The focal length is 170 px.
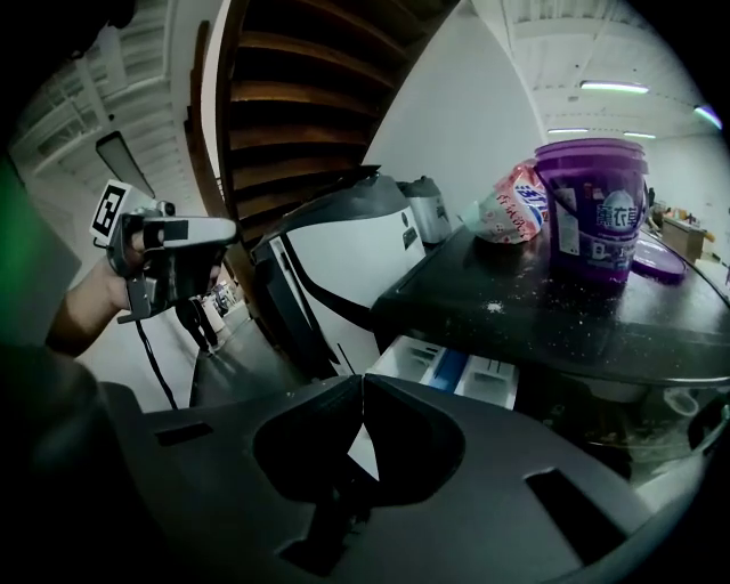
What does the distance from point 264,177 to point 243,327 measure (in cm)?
266.0

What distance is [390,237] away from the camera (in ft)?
1.590

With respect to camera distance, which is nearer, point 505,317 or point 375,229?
point 505,317

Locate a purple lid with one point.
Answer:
(667, 257)

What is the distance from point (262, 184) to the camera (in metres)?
1.022

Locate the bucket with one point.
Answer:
(594, 209)

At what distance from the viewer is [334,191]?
54.2 cm

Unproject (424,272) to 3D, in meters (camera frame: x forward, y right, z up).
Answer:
(0.301, 0.113, 0.035)

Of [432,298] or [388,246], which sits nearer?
[432,298]

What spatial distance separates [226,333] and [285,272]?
3367mm

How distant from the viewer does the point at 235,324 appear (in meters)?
3.028

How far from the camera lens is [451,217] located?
1.329 m

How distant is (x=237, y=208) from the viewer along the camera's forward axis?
1067 millimetres

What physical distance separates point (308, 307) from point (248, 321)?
10.001ft

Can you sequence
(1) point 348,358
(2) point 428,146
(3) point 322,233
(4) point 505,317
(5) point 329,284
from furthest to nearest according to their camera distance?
(2) point 428,146 > (1) point 348,358 > (5) point 329,284 > (3) point 322,233 > (4) point 505,317

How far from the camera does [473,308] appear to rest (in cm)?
17.2

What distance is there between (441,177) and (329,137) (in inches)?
37.45

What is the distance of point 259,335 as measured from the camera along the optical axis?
218.0 centimetres

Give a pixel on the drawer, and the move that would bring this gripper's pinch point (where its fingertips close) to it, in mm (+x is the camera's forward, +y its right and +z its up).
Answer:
[451, 367], offset (78, 114, -40)

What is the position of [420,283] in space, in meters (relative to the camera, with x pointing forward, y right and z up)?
(0.268, 0.093, 0.012)
